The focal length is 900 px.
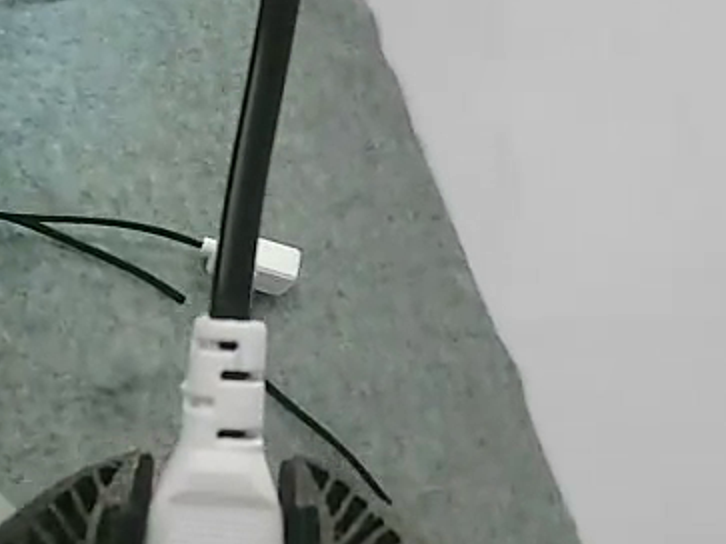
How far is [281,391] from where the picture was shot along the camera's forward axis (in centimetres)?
49.1

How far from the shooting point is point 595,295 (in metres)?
0.569

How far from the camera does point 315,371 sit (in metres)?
0.512

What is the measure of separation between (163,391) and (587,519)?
28.2 centimetres

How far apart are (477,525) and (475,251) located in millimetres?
199

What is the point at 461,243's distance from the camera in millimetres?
648

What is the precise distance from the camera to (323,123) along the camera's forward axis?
24.66 inches

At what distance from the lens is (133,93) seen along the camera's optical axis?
1.780 ft

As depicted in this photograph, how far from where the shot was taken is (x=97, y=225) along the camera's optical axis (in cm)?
46.9

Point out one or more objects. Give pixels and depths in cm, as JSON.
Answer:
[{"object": "white two-prong plug", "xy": [211, 517], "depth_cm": 12.5}]

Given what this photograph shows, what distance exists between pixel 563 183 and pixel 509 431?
0.160 meters

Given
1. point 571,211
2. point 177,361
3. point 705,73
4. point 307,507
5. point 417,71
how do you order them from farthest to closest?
point 417,71
point 571,211
point 705,73
point 177,361
point 307,507

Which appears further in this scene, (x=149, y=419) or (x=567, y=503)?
(x=567, y=503)

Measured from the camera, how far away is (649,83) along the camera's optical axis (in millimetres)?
545

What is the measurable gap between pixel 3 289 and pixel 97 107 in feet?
0.466

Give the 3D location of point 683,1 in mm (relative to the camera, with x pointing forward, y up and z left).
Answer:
(530, 149, -176)

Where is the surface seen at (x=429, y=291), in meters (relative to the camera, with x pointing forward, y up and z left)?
(0.602, -0.013, -0.043)

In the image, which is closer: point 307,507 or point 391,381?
point 307,507
